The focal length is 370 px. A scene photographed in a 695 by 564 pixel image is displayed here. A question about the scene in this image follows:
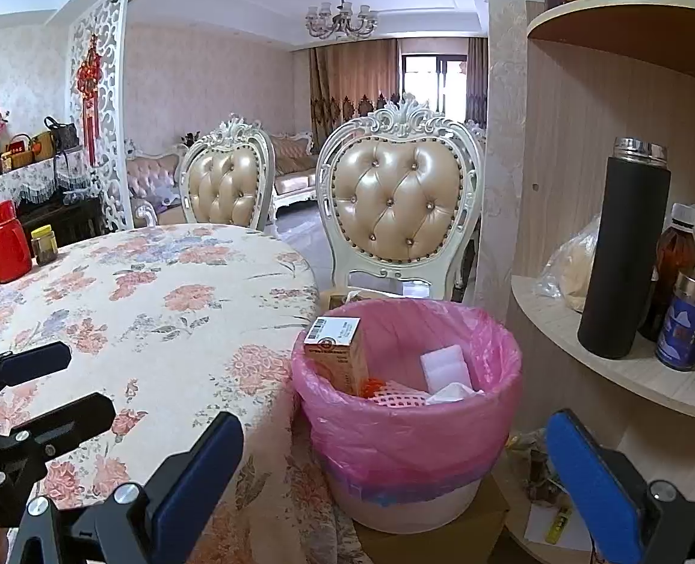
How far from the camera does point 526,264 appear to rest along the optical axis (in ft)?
1.632

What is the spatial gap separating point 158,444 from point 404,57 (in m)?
5.895

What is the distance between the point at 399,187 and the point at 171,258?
0.667 metres

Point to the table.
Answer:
[156, 301]

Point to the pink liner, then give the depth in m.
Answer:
[373,445], 0.282 m

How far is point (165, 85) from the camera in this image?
10.964 ft

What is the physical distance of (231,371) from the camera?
0.375 metres

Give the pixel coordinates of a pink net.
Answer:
[397,394]

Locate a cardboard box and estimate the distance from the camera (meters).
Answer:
[433,542], 0.377 meters

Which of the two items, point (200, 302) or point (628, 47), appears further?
point (200, 302)

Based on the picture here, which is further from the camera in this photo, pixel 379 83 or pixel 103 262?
pixel 379 83

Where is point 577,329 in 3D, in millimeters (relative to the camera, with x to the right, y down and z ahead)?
(255, 50, 354)

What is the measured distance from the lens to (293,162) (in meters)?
5.244

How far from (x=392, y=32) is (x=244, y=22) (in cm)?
192.9

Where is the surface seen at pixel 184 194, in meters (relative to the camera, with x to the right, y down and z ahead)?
(-0.782, -0.421, 1.614)

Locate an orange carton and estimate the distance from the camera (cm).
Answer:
[337,355], 37.8 cm

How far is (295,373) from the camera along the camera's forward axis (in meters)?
0.342

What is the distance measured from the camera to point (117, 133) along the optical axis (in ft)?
7.167

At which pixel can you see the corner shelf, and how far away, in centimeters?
(638, 385), 25.9 centimeters

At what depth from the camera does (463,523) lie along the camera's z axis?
1.219 ft

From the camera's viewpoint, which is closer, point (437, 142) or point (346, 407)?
point (346, 407)

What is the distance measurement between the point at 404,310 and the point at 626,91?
0.437m

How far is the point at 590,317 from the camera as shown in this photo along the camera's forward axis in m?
0.313
